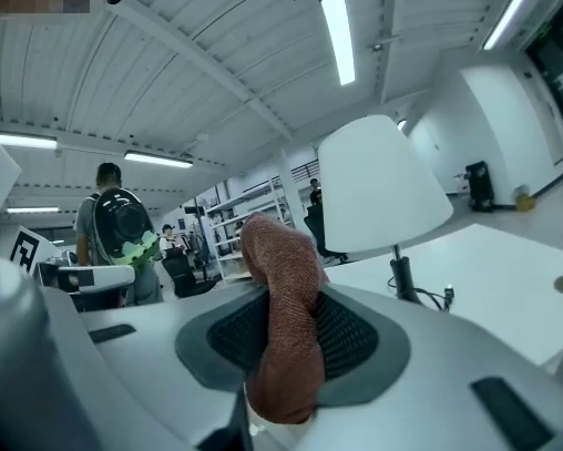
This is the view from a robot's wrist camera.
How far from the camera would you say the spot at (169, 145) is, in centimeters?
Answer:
Roughly 248.5 cm.
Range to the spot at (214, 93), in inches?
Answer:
Roughly 67.9 in.
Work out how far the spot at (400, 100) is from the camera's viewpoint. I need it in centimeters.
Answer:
Roughly 235.5 cm.
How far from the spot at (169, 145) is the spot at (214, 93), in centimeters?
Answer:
Roughly 139.6 cm.
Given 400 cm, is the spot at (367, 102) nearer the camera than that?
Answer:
Yes.
